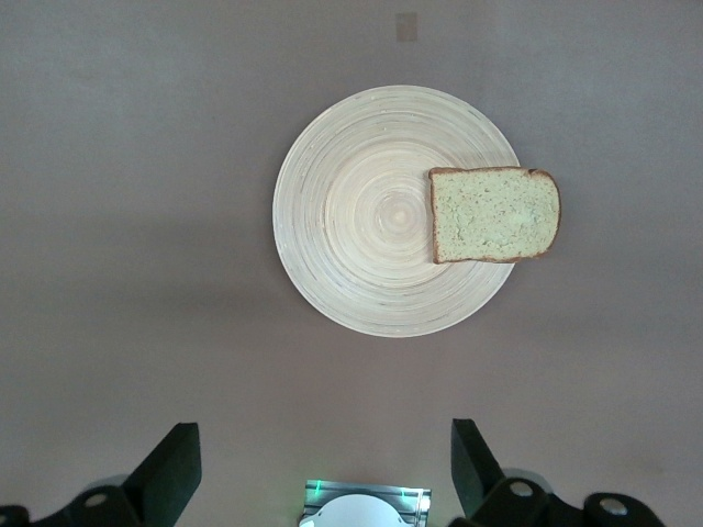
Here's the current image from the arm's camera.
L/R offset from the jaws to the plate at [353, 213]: right: 7 mm
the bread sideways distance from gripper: right: 176 mm
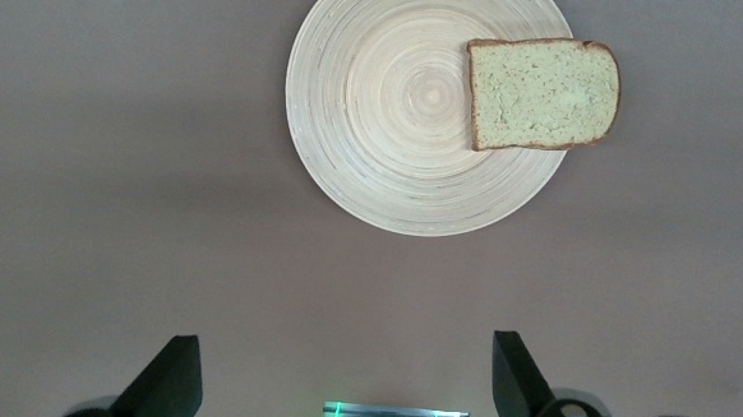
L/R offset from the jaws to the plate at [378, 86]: right: 7 mm
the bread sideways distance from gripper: right: 176 mm
